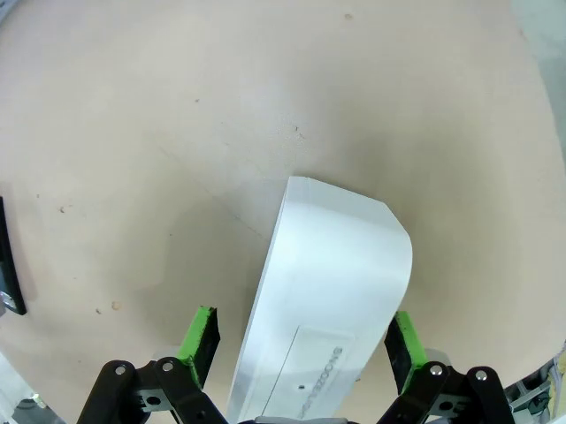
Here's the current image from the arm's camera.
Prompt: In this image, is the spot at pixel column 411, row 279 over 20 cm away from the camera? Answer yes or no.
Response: no

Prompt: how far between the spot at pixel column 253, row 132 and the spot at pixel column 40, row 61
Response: 16.6 cm

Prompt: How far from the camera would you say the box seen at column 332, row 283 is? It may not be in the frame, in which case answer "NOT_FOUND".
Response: 9.2 cm

